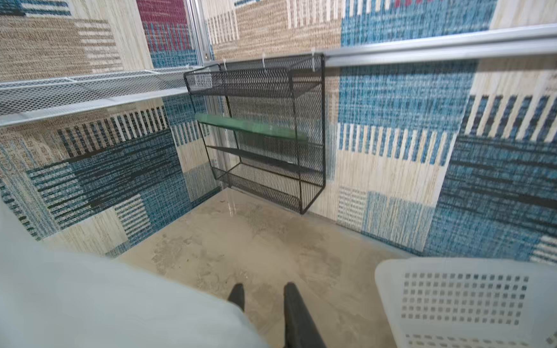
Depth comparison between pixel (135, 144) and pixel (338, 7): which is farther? The farther one is pixel (135, 144).
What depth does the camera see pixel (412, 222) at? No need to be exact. It's 50 cm away.
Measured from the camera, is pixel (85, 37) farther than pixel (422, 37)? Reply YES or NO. YES
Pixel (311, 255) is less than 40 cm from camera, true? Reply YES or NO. NO
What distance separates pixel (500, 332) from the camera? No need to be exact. About 36 cm.
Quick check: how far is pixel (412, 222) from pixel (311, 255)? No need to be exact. I get 24 cm.
